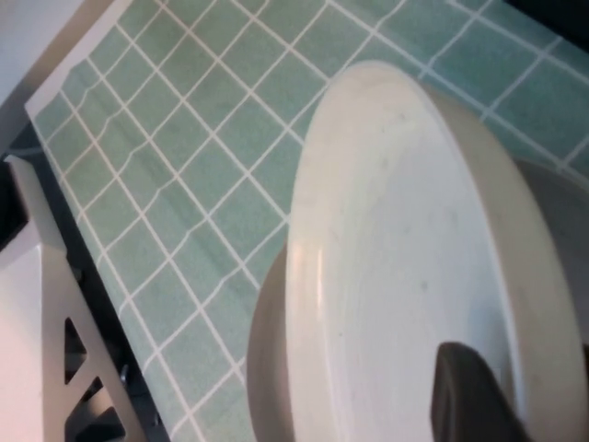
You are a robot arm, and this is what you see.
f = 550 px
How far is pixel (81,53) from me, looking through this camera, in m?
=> 0.490 m
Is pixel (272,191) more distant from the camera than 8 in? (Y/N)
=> Y
